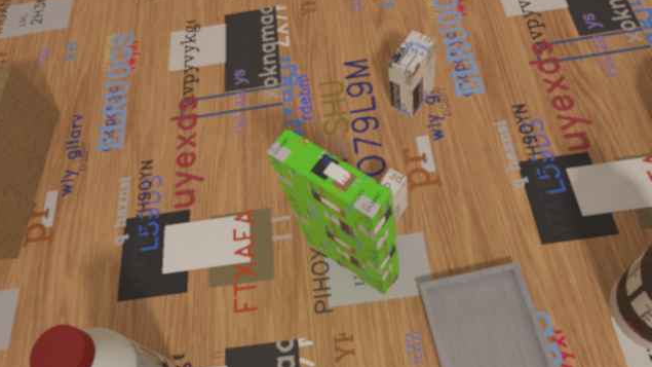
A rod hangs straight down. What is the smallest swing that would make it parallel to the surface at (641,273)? 0 degrees
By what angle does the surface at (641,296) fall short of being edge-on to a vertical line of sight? 0 degrees
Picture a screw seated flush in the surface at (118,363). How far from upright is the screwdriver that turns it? 71 degrees
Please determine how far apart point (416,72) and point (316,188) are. 0.169 m
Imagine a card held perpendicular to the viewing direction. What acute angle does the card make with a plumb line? 63 degrees
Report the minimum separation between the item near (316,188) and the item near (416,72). 0.120 m
